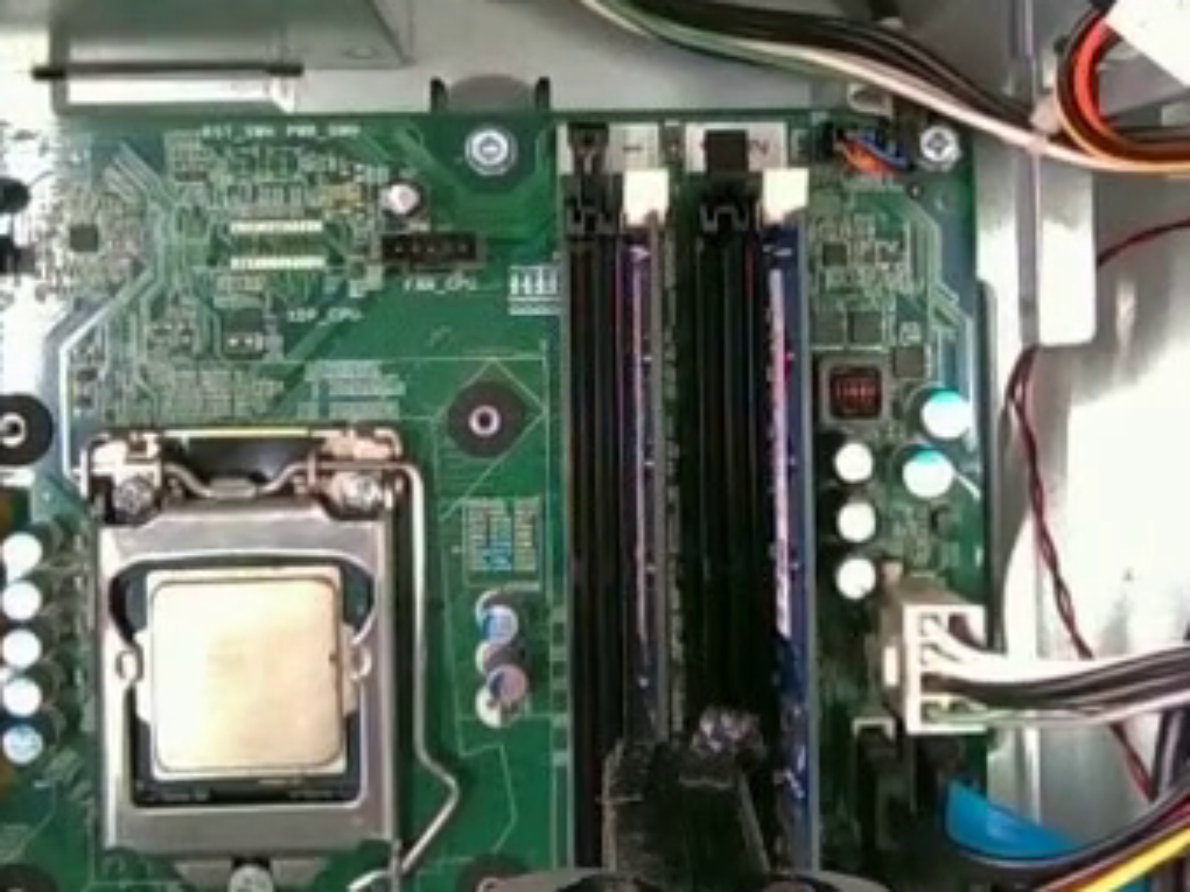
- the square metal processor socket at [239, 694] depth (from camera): 21.4 centimetres
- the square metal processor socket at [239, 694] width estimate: 3.0 centimetres
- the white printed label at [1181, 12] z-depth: 15.6 centimetres
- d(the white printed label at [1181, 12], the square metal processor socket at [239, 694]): 16.4 centimetres
